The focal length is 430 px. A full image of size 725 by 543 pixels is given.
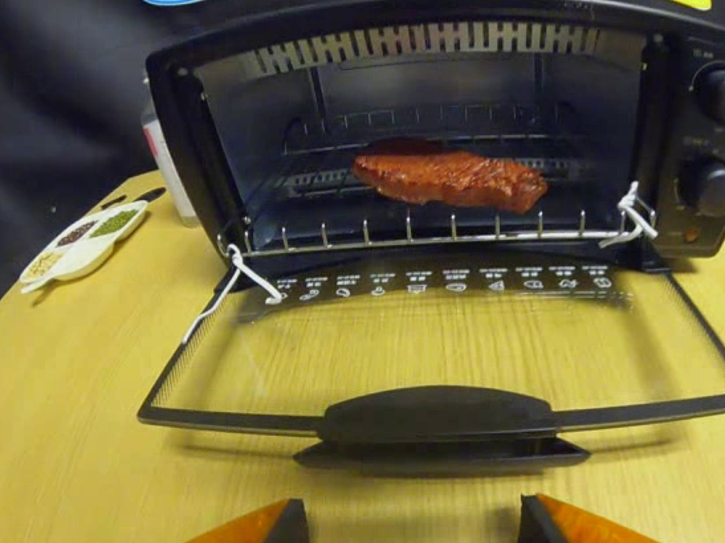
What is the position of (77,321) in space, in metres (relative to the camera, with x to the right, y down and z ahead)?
(-0.248, 0.038, 0.315)

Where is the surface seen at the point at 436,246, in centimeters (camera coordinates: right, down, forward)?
(4.5, -1.8, 26.4)

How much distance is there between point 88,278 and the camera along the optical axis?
0.376 m

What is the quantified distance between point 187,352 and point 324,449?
12.9 centimetres

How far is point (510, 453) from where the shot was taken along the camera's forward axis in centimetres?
14.4

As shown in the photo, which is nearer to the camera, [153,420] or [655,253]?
[153,420]

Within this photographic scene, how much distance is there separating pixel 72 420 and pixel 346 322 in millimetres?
198

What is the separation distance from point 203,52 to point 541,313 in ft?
0.795

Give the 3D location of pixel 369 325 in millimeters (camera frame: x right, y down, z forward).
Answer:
(4, 35, 244)

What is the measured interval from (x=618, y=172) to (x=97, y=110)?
803 millimetres

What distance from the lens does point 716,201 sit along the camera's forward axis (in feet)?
0.593

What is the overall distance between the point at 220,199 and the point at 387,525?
22.0cm

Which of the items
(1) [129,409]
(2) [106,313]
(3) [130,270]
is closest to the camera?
(1) [129,409]

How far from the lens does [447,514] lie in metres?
0.145

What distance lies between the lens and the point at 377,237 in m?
0.263

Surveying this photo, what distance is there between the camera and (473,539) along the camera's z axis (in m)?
0.134

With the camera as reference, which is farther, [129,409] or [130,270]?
[130,270]

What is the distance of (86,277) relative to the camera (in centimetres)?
38.0

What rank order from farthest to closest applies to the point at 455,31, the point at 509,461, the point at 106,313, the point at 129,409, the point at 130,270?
1. the point at 130,270
2. the point at 106,313
3. the point at 129,409
4. the point at 455,31
5. the point at 509,461

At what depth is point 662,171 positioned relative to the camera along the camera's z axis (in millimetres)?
193

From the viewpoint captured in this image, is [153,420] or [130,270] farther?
[130,270]

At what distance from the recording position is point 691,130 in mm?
169

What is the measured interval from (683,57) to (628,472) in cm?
23.1
